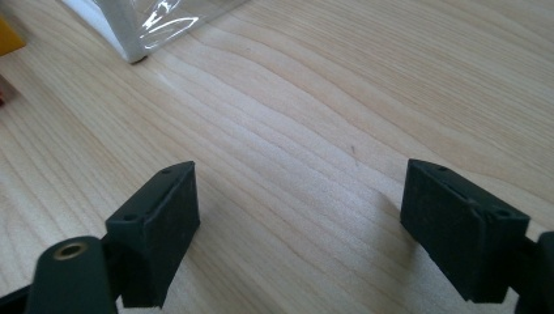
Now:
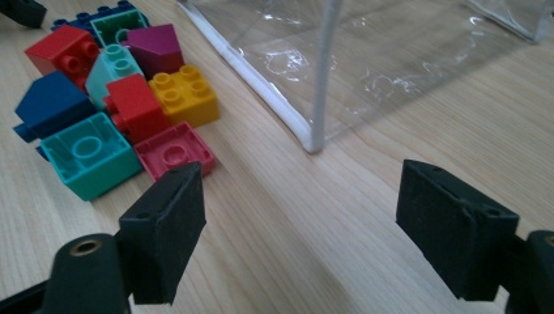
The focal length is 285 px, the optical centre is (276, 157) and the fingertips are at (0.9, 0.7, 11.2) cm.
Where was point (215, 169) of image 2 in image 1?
[10, 100]
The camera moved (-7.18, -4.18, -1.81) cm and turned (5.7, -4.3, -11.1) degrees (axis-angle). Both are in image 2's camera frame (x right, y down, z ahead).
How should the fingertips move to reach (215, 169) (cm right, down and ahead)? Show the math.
Match in image 1: (10, 100)
Lens distortion: small
Corrected for the turn = (10, 100) rotated by (-5.7, 4.3, 11.1) degrees = (64, 88)
Shift in x = 64 − 215 = -151 px
Pixels from centre = 64 − 276 = -212 px
Depth = (focal length × move right − pixels from centre × move ahead) / shift = (285 × (-7.18) − (-212) × (-1.81)) / (-151) = (-2046.3 − 383.72) / (-151) = -2430.02 / (-151) = 16.1 cm
Right of the camera = (x − centre x) × depth / focal length = (215 − 276) × 16.1 / 285 = -3.4 cm
Down from the camera = (y − centre y) × depth / focal length = (169 − 157) × 16.1 / 285 = 0.7 cm
Offset = (right, down, depth) − fingertips = (-3.4, 0.7, 16.1) − (0.9, 0.7, 11.2) = (-4.3, 0.0, 4.9) cm
Would the fingertips close on that exact spot? no
